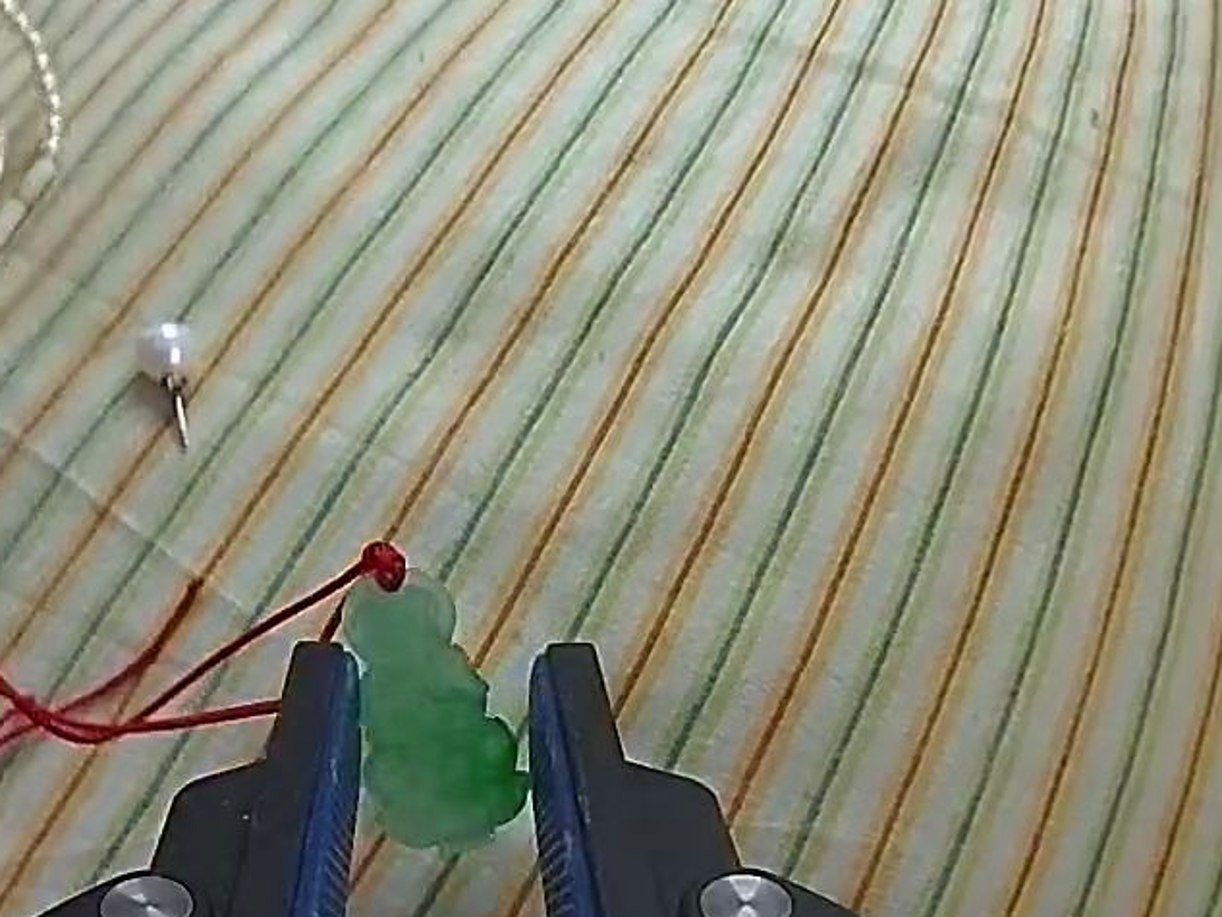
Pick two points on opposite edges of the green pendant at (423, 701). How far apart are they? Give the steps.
Actual size ≈ 2.8 cm
Endpoints: (394, 589), (462, 847)
Apparent size = √((462 − 394)² + (847 − 589)²) = 267 px
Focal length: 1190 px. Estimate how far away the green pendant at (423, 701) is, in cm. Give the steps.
Distance = focal length × actual size ÷ apparent size = 1190 × 2.8 ÷ 267 = 12.5 cm
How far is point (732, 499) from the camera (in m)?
0.149
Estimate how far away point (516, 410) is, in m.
0.159
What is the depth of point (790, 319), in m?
0.163
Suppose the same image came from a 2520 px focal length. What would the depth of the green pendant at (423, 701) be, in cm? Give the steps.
Distance = focal length × actual size ÷ apparent size = 2520 × 2.8 ÷ 267 = 26.4 cm
